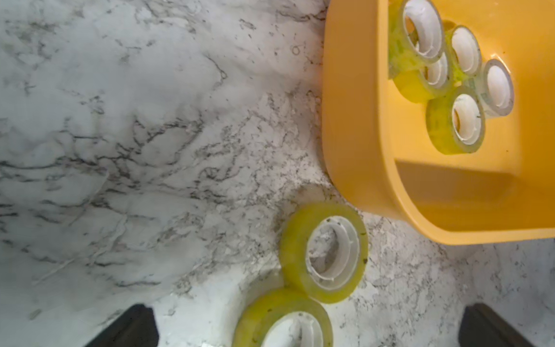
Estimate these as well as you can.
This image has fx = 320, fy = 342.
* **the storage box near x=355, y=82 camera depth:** 0.141 m
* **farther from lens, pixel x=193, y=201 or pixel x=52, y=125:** pixel x=193, y=201
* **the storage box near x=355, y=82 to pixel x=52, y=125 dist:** 0.124 m
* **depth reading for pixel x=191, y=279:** 0.153 m
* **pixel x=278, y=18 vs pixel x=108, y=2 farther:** pixel x=278, y=18
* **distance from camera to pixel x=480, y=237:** 0.149 m
